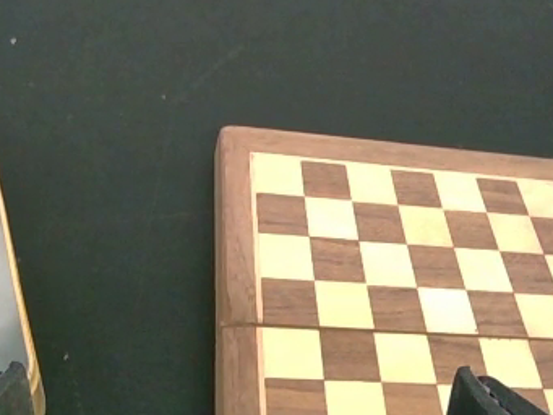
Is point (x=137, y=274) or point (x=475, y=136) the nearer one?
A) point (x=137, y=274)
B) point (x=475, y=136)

A

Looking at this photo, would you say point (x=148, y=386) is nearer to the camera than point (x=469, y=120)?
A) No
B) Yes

B

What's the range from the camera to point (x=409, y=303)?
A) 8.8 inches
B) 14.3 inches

B

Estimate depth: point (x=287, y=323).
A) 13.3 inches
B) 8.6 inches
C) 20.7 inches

A

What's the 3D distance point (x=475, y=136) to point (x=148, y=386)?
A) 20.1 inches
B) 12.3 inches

B

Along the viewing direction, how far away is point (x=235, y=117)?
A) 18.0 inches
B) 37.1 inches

A

